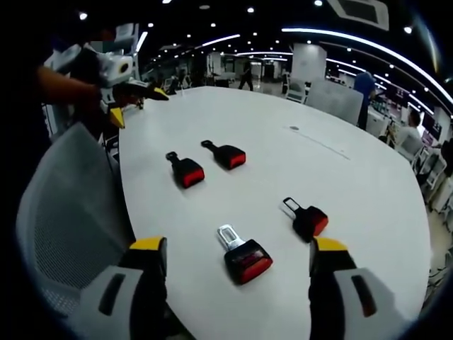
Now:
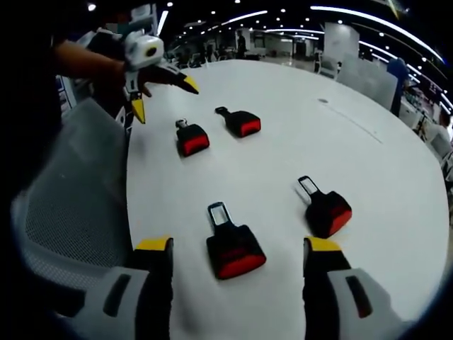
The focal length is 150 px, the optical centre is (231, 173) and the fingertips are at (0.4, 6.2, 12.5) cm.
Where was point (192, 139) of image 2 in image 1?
[190, 173]
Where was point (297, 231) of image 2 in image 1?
[288, 239]
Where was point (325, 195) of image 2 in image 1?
[306, 209]
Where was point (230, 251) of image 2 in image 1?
[246, 259]
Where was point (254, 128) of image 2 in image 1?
[241, 161]
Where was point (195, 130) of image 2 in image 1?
[190, 164]
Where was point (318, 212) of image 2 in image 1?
[302, 223]
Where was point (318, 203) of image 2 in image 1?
[301, 217]
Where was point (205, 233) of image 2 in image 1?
[219, 251]
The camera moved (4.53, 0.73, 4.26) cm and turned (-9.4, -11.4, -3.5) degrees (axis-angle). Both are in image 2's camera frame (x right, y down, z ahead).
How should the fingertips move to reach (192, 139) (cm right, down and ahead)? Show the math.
Same point in image 1: (190, 173)
Lens distortion: small
With the camera's turn undone = (190, 173) rotated by (9.4, 11.4, 3.5) degrees = (221, 147)
Disparity in x = 221 - 192 = 29 px
Pixels from centre = 221 - 231 = -10 px
Depth = (focal length × move right - pixels from centre × move ahead) / disparity = (150 × 4.53 - (-10) × 4.26) / 29 = (679.5 - (-42.6)) / 29 = 722.1 / 29 = 24.9 cm
Right of the camera ≈ -6.7 cm
Down from the camera ≈ -5.9 cm
From the fingertips = (right, down, depth) - fingertips = (-6.7, -5.9, 24.9) - (0.4, 6.2, 12.5) = (-7.1, -12.1, 12.4) cm
Between the fingers? no
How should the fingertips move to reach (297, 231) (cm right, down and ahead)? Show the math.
Same point in image 1: (288, 239)
Lens distortion: significant, but it mostly cancels in the depth
With the camera's turn undone = (288, 239) rotated by (9.4, 11.4, 3.5) degrees = (317, 220)
Disparity in x = 317 - 297 = 20 px
Pixels from centre = 317 - 231 = 86 px
Depth = (focal length × move right - pixels from centre × move ahead) / disparity = (150 × 4.53 - 86 × 4.26) / 20 = (679.5 - 366.36) / 20 = 313.14 / 20 = 15.7 cm
Right of the camera ≈ 7.9 cm
Down from the camera ≈ 7.0 cm
From the fingertips = (right, down, depth) - fingertips = (7.9, 7.0, 15.7) - (0.4, 6.2, 12.5) = (7.5, 0.8, 3.2) cm
Between the fingers? no
